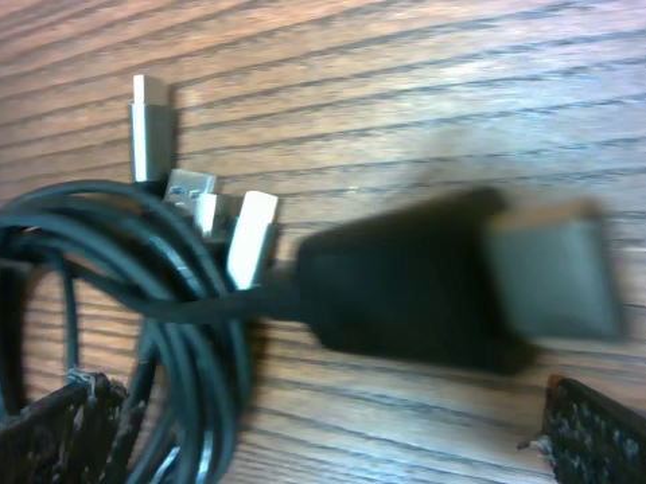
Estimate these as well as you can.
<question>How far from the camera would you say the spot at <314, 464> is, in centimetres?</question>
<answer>11.6 centimetres</answer>
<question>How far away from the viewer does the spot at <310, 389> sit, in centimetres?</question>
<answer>11.5 centimetres</answer>
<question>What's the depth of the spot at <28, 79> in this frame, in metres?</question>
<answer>0.144 metres</answer>
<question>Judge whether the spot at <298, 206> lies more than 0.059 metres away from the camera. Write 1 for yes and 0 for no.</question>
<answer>1</answer>
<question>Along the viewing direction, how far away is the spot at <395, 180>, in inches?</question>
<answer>4.2 inches</answer>
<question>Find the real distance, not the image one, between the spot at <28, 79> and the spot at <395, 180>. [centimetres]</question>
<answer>12.5 centimetres</answer>
